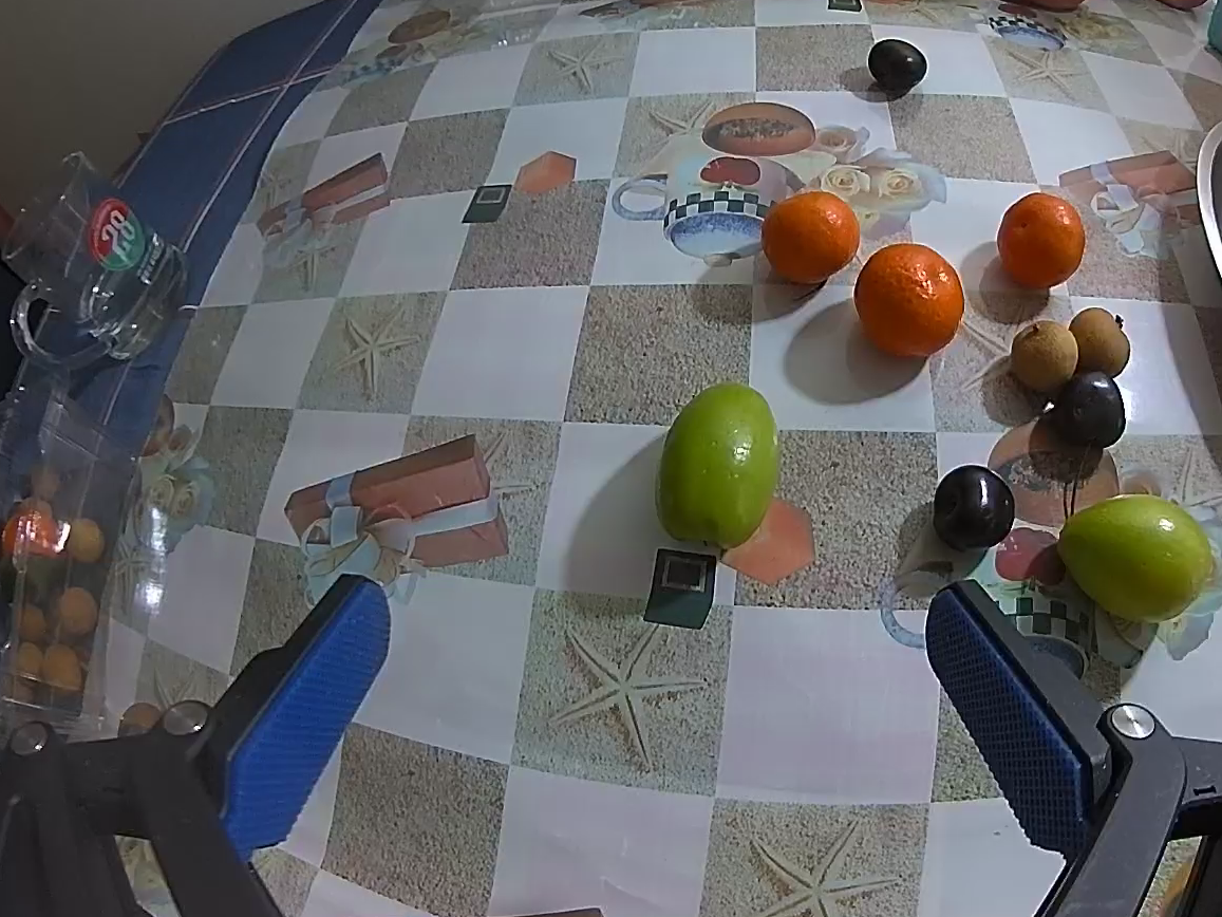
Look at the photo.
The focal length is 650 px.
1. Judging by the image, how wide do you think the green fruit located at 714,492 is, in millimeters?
It measures about 34 mm.
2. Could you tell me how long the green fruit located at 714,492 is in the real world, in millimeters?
Looks like 51 mm.
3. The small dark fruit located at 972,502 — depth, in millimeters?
Roughly 179 mm.
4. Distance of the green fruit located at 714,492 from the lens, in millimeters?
183 mm or so.
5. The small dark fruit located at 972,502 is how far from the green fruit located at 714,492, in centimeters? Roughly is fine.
Best guess: 8 cm.
